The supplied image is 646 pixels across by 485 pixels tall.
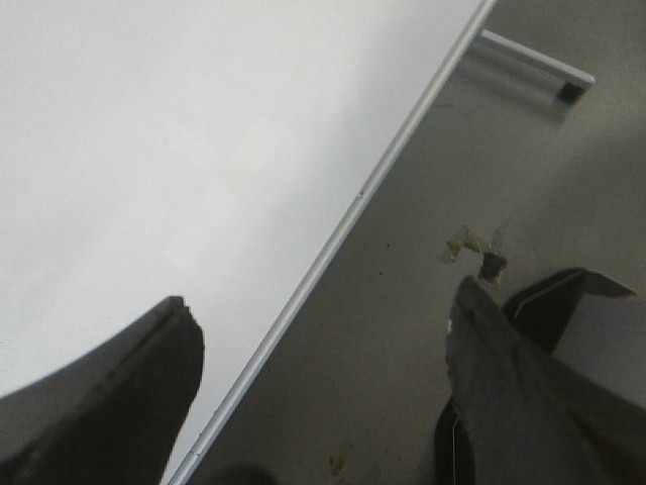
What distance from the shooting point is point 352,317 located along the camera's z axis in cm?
112.2

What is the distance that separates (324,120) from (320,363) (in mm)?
786

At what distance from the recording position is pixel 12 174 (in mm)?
295

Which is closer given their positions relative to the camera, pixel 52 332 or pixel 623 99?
pixel 52 332

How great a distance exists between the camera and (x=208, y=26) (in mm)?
347

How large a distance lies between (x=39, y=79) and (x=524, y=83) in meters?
1.150

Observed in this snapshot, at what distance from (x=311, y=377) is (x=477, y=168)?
0.615 metres

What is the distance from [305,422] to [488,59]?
0.963 m

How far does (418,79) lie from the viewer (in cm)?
49.2

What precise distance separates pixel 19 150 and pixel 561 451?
318mm

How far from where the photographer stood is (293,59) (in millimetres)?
396

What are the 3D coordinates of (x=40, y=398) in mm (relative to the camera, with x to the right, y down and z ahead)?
(-41, 26, 72)

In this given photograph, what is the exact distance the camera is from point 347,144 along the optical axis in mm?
458

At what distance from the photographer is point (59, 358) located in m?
0.342

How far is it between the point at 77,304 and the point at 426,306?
34.22 inches

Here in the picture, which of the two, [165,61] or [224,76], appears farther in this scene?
[224,76]

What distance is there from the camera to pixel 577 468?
0.064 meters

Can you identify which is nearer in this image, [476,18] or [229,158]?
[229,158]

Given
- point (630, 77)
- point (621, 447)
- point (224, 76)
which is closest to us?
point (621, 447)

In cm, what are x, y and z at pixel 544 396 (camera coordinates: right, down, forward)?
(3.3, 2.7, 7.5)

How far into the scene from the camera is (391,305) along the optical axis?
1.116 metres

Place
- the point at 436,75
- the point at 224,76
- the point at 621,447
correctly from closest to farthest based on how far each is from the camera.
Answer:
the point at 621,447 < the point at 224,76 < the point at 436,75

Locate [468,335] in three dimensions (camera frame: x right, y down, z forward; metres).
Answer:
(0.030, 0.024, 0.102)
